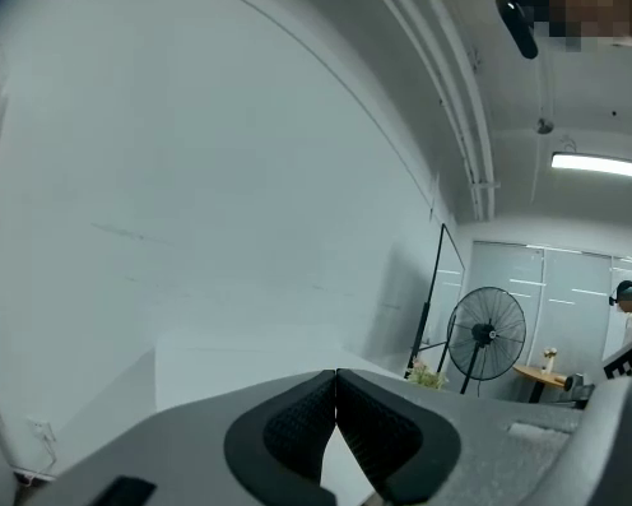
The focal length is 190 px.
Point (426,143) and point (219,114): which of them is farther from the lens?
point (426,143)
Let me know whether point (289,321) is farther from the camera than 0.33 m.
yes
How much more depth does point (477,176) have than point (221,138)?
1.21 m
